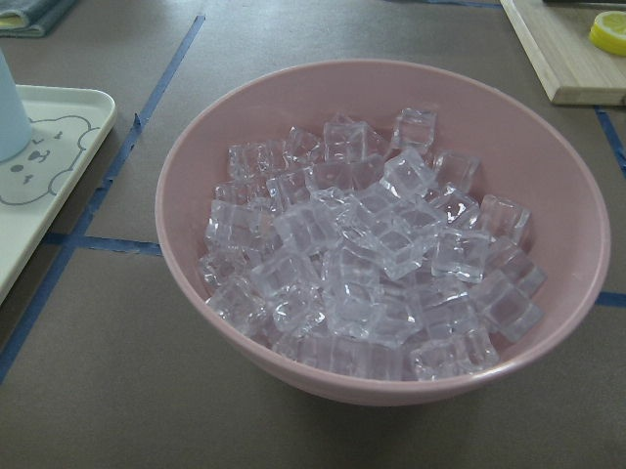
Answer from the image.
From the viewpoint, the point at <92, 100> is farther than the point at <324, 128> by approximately 10.7 cm.
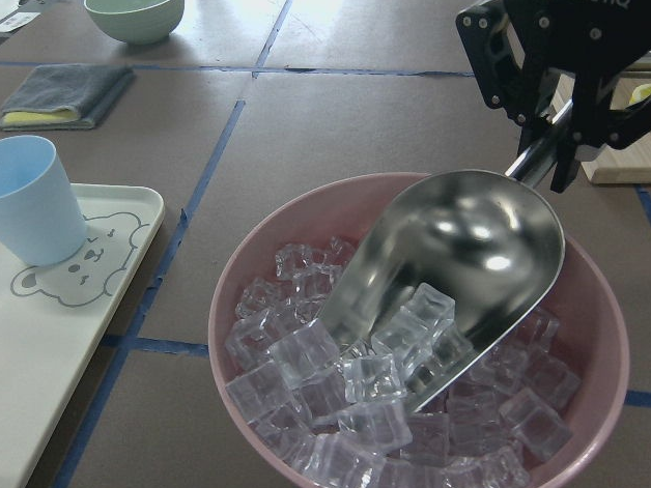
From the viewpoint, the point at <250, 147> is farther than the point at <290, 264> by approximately 19.8 cm.
